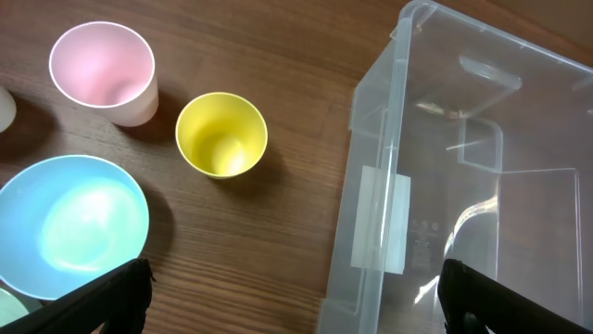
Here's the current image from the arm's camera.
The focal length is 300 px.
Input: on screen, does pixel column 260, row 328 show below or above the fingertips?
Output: Below.
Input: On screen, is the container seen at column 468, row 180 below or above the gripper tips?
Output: Above.
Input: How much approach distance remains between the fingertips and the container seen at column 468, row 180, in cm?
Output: 29.6cm.
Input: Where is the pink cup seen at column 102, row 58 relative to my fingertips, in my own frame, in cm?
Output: Left 18.4cm, up 4.1cm, forward 22.6cm.
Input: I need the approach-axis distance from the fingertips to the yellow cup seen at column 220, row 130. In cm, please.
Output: 24.2cm.
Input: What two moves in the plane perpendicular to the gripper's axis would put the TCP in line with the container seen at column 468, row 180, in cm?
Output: Right 23.8cm, down 12.7cm.
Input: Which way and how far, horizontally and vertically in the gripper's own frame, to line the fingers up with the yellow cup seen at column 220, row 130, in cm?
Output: Left 8.3cm, down 3.6cm.
